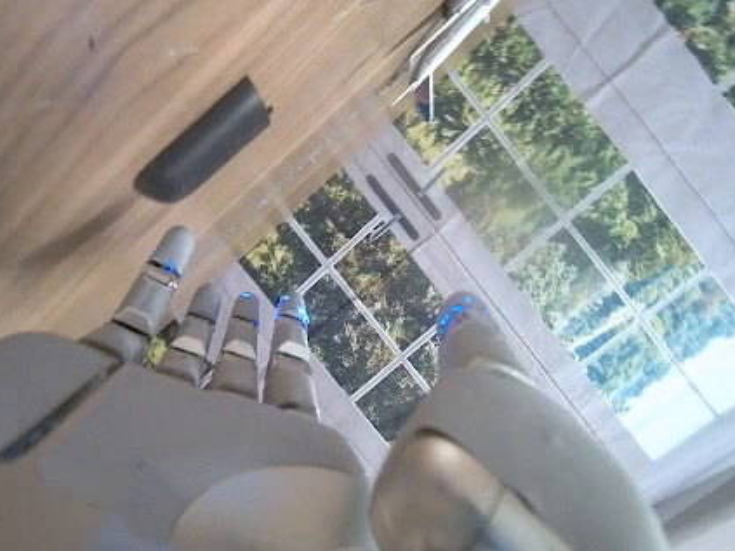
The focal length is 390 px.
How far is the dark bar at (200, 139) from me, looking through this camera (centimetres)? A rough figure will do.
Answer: Approximately 16 cm.
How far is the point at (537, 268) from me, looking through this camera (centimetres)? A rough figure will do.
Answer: Approximately 68 cm.
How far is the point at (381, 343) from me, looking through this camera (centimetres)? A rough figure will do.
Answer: Approximately 67 cm.
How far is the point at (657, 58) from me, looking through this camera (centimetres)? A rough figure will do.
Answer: Approximately 67 cm.
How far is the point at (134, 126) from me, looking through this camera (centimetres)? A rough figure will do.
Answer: Approximately 12 cm.
